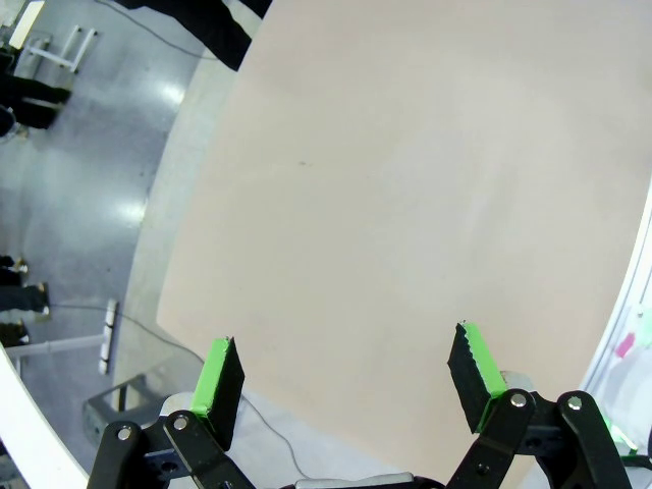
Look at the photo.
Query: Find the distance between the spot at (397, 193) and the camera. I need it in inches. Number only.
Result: 17.1
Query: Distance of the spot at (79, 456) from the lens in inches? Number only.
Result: 86.5
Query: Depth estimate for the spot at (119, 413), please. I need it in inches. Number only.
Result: 58.3
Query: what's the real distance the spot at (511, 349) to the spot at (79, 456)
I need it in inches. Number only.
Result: 128.9
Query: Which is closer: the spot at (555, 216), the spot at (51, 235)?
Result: spot at (555, 216)
